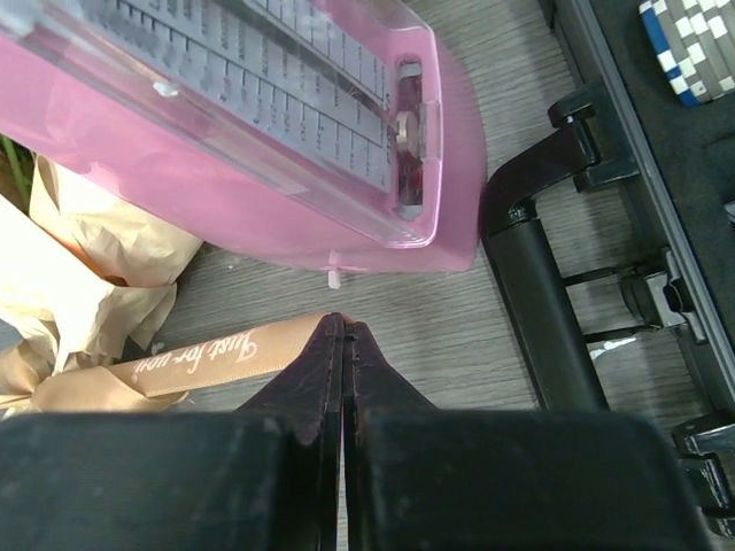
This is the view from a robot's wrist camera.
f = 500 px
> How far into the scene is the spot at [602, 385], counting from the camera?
21.5 cm.
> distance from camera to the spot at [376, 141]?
15.8 cm.
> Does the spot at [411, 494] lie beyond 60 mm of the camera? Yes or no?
No.
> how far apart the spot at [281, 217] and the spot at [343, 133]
3.0 cm.
